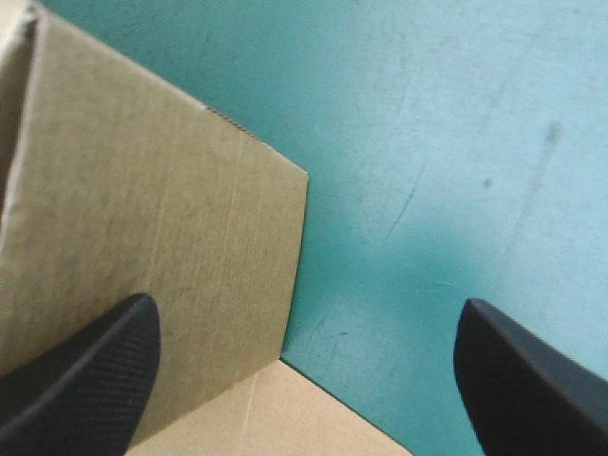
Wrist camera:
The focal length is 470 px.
The remaining forward travel before the fingers are even with the box near (136, 190) is 1 centimeter.
To be aimed dead at the box near (136, 190), I should move in my camera view up.
Relative to the gripper, the box near (136, 190) is on the left.
